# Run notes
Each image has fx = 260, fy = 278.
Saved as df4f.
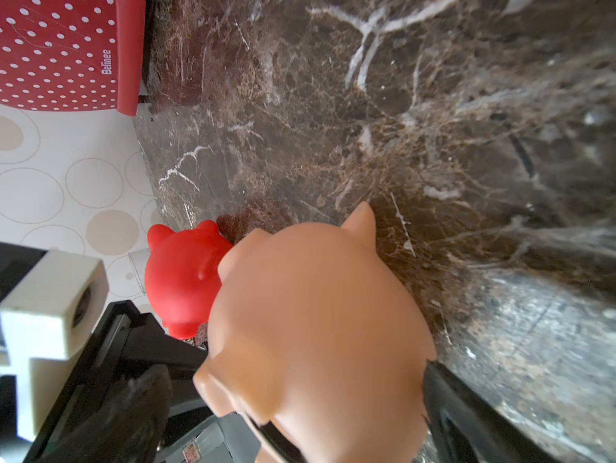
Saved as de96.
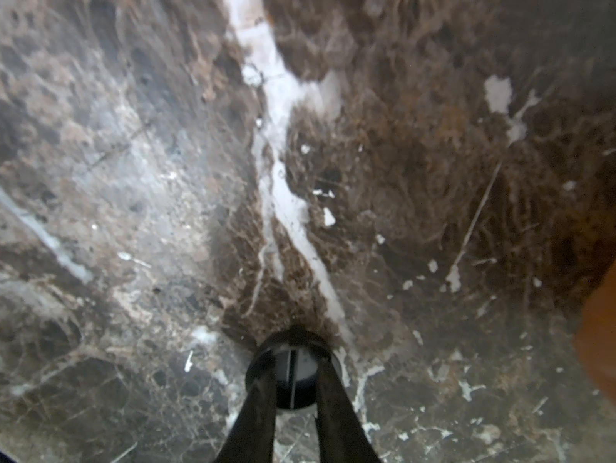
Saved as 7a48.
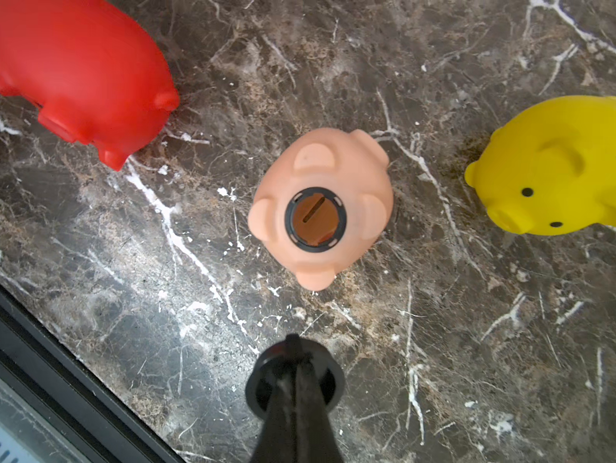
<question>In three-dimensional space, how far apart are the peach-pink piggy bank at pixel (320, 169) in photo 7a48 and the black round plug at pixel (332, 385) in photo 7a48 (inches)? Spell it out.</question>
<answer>Five inches.</answer>
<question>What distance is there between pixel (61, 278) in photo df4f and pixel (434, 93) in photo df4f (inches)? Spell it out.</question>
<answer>Seven inches.</answer>
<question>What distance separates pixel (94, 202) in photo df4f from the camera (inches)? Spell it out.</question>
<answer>Twenty-two inches.</answer>
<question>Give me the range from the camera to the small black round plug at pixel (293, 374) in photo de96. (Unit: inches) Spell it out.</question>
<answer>Four inches.</answer>
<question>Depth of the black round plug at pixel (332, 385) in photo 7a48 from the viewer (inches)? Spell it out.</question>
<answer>Four inches.</answer>
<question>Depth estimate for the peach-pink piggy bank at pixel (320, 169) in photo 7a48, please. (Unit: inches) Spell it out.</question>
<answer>Seven inches.</answer>
